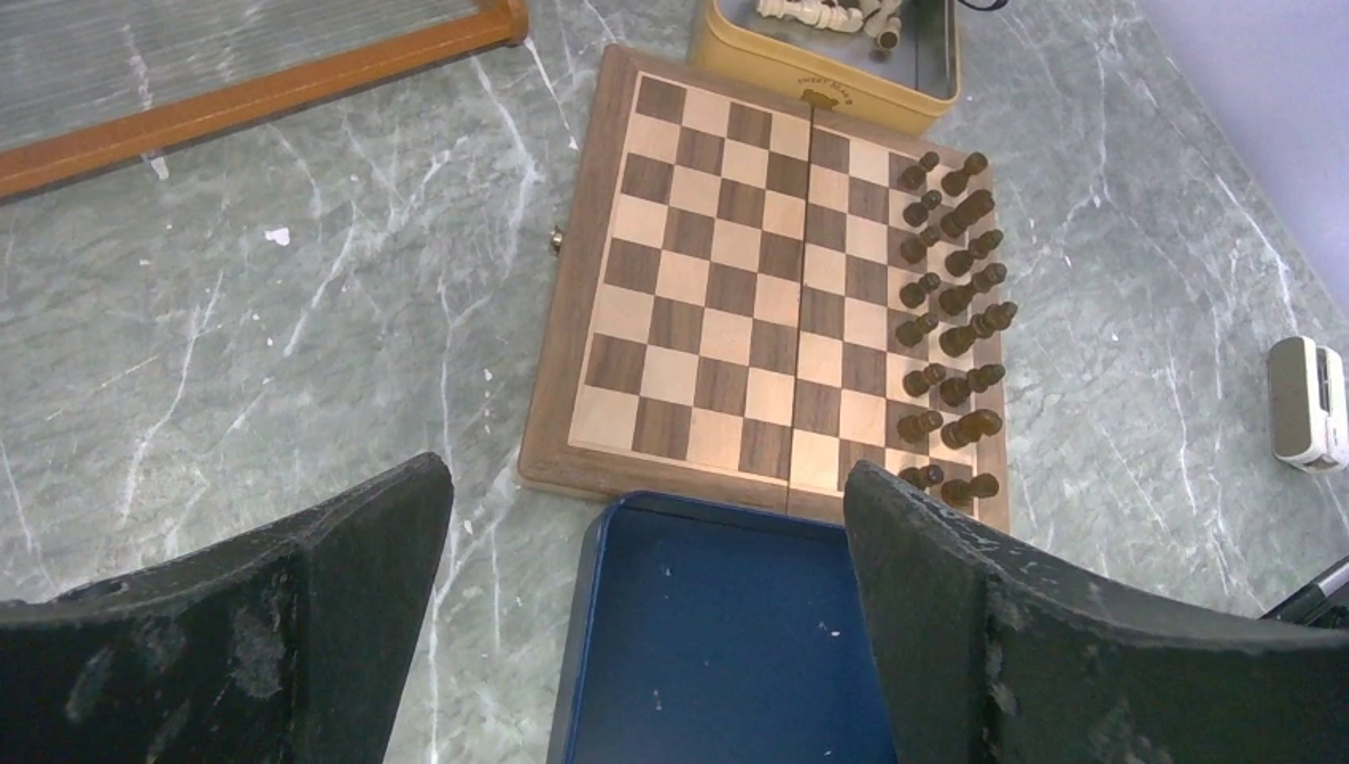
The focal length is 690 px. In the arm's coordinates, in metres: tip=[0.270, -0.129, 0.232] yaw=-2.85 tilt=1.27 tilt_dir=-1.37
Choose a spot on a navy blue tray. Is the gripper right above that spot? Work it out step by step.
Navy blue tray: at (716, 637)
Going straight down, the gripper lands at: (545, 572)
Offset right in the picture ≈ 0.091 m
Offset up in the picture ≈ -0.030 m
Picture right, in the arm's axes = (cos(yaw), sin(yaw)) = (cos(-2.85), sin(-2.85)) = (-0.958, -0.287)
Picture up, in the arm's axes = (-sin(yaw), cos(yaw)) = (0.287, -0.958)
Move = offset right · picture right + offset up · picture up = 0.091 · (-0.958, -0.287) + (-0.030) · (0.287, -0.958) = (-0.096, 0.003) m
Goal = tip + move = (0.270, -0.129) + (-0.096, 0.003) = (0.174, -0.126) m
Length of the move = √((-0.096)² + 0.003²) = 0.096 m
Lined up (within 0.02 m)? 0.096 ≥ 0.02, so no
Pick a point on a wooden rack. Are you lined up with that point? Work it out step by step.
Wooden rack: at (239, 97)
Going straight down, the gripper lands at: (545, 572)
Offset right in the picture ≈ -0.188 m
Offset up in the picture ≈ 0.243 m
Picture right, in the arm's axes = (cos(yaw), sin(yaw)) = (cos(-2.85), sin(-2.85)) = (-0.958, -0.287)
Picture up, in the arm's axes = (-sin(yaw), cos(yaw)) = (0.287, -0.958)
Move = offset right · picture right + offset up · picture up = -0.188 · (-0.958, -0.287) + 0.243 · (0.287, -0.958) = (0.250, -0.179) m
Goal = tip + move = (0.270, -0.129) + (0.250, -0.179) = (0.520, -0.308) m
Length of the move = √(0.250² + (-0.179)²) = 0.307 m
Lined up (within 0.02 m)? 0.307 ≥ 0.02, so no
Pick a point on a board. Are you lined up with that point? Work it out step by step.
Board: at (716, 287)
Going straight down, the gripper lands at: (545, 572)
Offset right in the picture ≈ 0.084 m
Offset up in the picture ≈ 0.163 m
Picture right, in the arm's axes = (cos(yaw), sin(yaw)) = (cos(-2.85), sin(-2.85)) = (-0.958, -0.287)
Picture up, in the arm's axes = (-sin(yaw), cos(yaw)) = (0.287, -0.958)
Move = offset right · picture right + offset up · picture up = 0.084 · (-0.958, -0.287) + 0.163 · (0.287, -0.958) = (-0.034, -0.180) m
Goal = tip + move = (0.270, -0.129) + (-0.034, -0.180) = (0.236, -0.309) m
Length of the move = √((-0.034)² + (-0.180)²) = 0.183 m
Lined up (within 0.02 m)? 0.183 ≥ 0.02, so no
